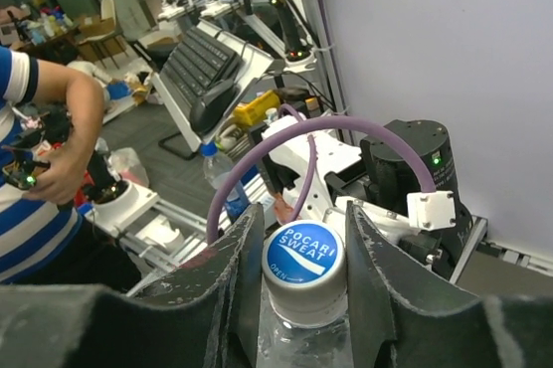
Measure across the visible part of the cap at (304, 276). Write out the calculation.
Actual size ≈ 3.4 cm
Edges: (300, 221), (309, 327)
Apparent size = √((309 - 300)² + (327 - 221)²) = 106 px
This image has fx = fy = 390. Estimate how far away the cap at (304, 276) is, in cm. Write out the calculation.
Distance = focal length × actual size / apparent size = 390 × 3.4 / 106 = 12.5 cm
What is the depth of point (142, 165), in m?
2.644
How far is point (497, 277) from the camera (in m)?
0.668
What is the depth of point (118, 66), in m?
4.296
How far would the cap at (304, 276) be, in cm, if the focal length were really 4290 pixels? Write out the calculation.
Distance = focal length × actual size / apparent size = 4290 × 3.4 / 106 = 137.6 cm
